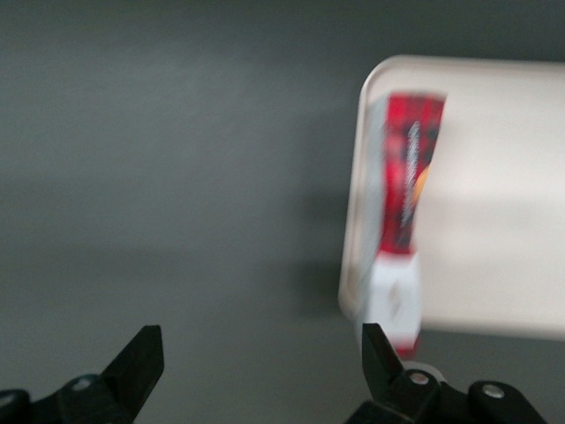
pixel x=417, y=377 z distance from camera	10 centimetres
closest between pixel x=104, y=13 and the red cookie box seen at x=405, y=203	The red cookie box seen at x=405, y=203
depth of pixel x=342, y=116	34 centimetres
pixel x=276, y=73 camera range	34 centimetres
